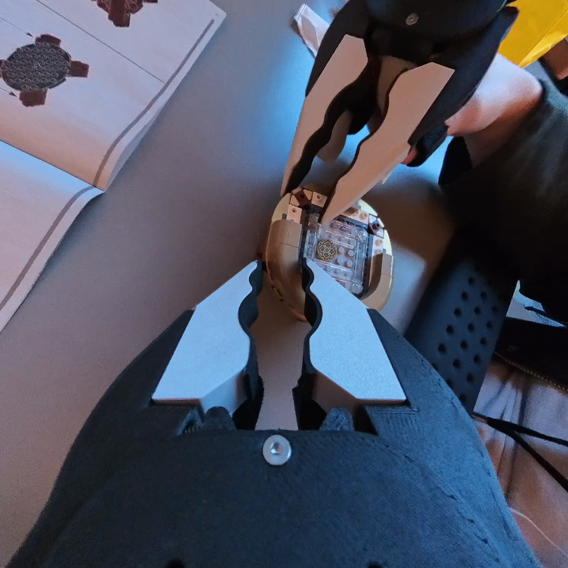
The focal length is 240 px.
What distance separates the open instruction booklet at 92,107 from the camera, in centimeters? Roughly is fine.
16cm
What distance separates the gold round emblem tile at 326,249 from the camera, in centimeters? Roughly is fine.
16cm
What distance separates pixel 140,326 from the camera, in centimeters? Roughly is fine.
16cm
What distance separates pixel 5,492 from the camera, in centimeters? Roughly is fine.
13cm
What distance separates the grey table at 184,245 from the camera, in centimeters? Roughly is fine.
17cm
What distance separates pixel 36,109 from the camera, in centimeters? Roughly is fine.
15cm
